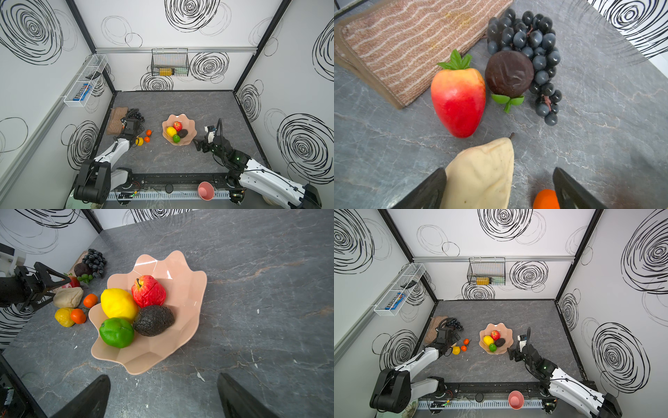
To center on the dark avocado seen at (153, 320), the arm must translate left.
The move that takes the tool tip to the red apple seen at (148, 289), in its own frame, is 2.7 cm to the left, 2.0 cm up and 16.4 cm forward.
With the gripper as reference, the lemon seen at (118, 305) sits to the left.
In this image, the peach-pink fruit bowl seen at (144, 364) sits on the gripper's left.
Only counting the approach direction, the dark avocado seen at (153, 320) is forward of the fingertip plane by 11.9 cm.
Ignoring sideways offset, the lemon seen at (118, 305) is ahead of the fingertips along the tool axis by 15.3 cm.
